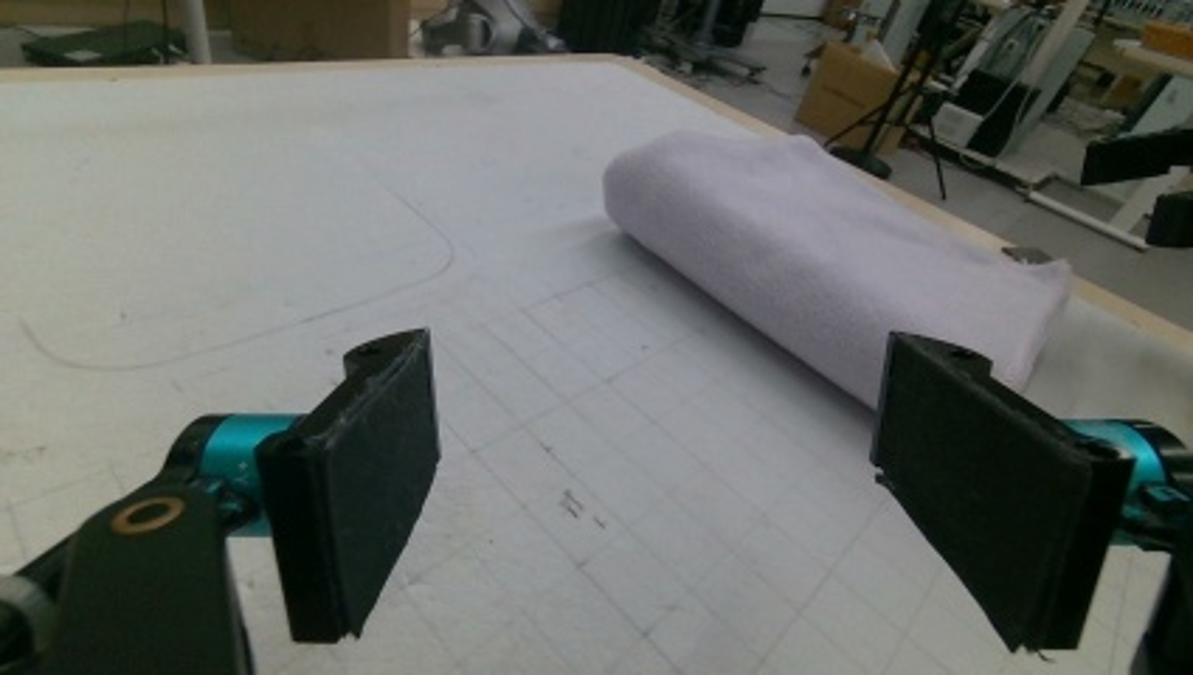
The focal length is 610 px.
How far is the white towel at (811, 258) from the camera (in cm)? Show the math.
Actual size ≈ 18.6 cm
Edges: (613, 163), (1031, 365)
Apparent size = √((1031 - 613)² + (365 - 163)²) = 464 px
Distance from the camera = focal length × actual size / apparent size = 610 × 18.6 / 464 = 24.5 cm
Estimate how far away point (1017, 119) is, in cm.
291.0
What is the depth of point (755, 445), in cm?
21.6
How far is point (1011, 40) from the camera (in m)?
2.88
